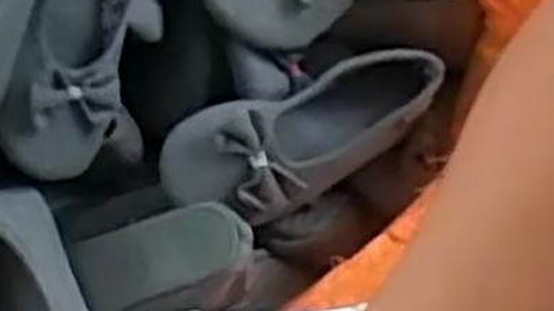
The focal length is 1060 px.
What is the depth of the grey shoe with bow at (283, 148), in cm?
81.0
